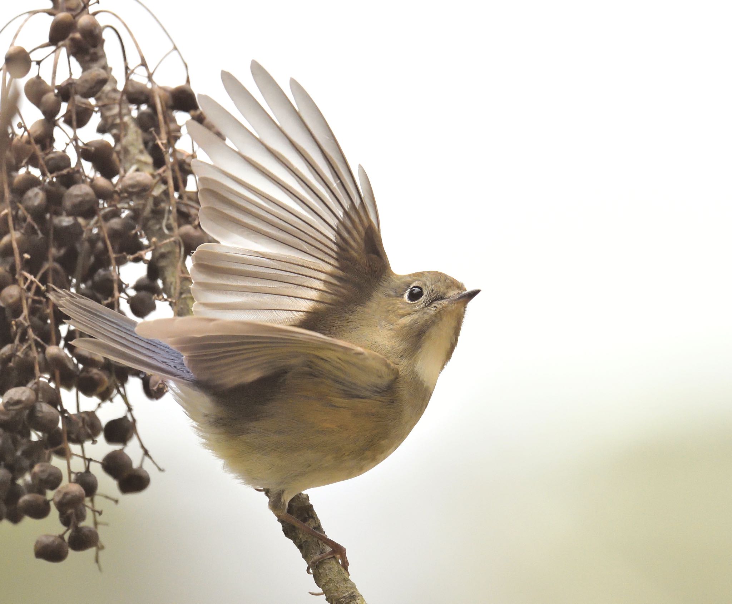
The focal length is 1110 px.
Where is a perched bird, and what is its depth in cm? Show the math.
Position in the image: (287, 307)
Edge pixels: (255, 62), (346, 567)
Size in the image = √((346 − 255)² + (567 − 62)²) = 513 px
Actual size ≈ 14.8 cm
Depth = focal length × actual size / size in the image = 1110 × 14.8 / 513 = 32.0 cm
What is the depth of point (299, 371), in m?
0.307
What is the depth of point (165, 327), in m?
0.247
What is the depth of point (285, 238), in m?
0.325
